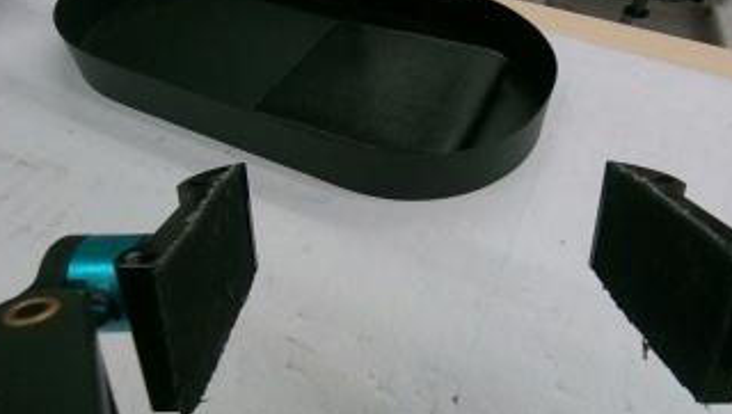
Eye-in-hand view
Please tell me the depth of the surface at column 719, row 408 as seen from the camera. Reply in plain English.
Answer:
The surface at column 719, row 408 sits about 16.9 cm away.
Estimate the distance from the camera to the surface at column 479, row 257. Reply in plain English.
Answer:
21.4 cm from the camera.
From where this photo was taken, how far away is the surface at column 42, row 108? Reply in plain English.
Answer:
I'd estimate 28.4 cm.
